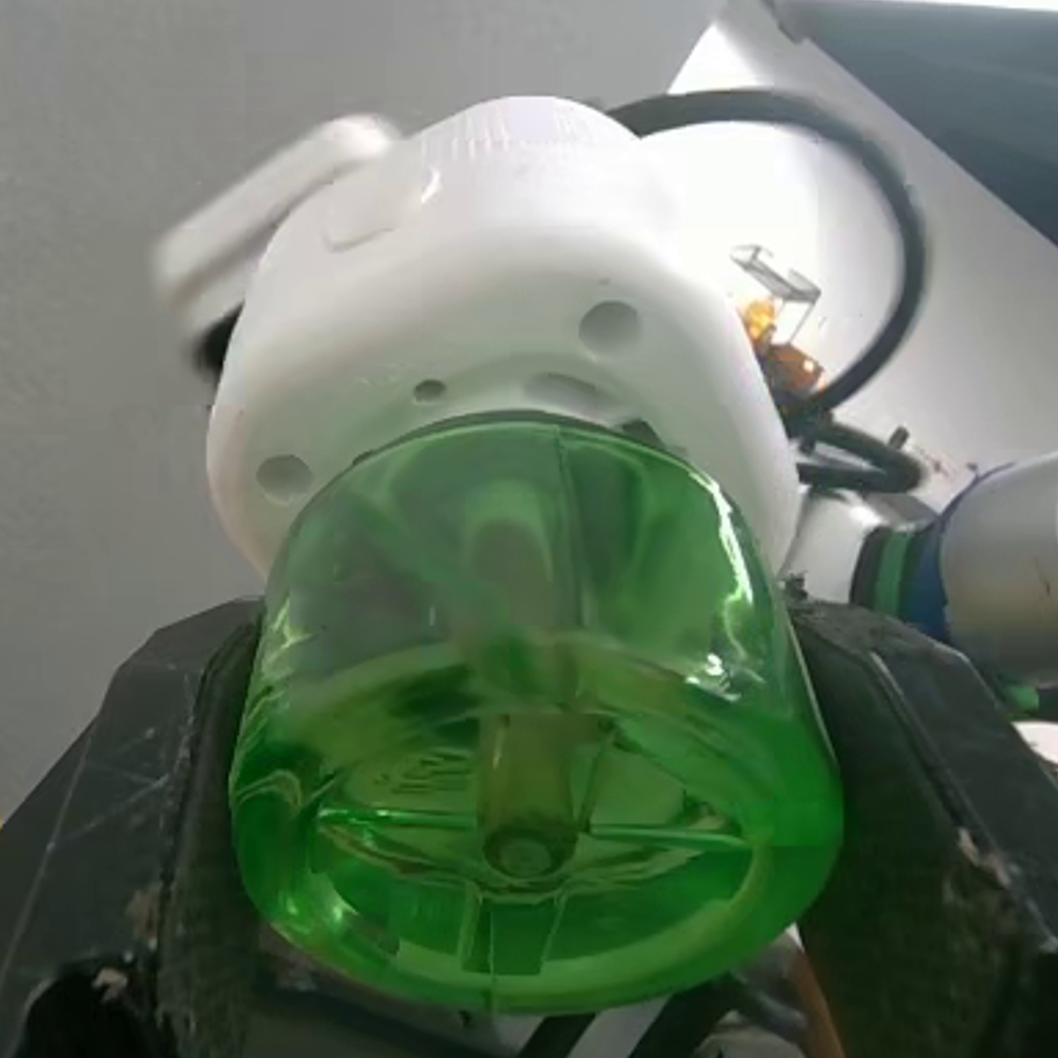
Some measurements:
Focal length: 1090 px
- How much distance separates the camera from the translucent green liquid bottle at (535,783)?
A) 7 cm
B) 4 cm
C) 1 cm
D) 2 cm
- A) 7 cm
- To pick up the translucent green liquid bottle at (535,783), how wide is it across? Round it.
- 4 cm
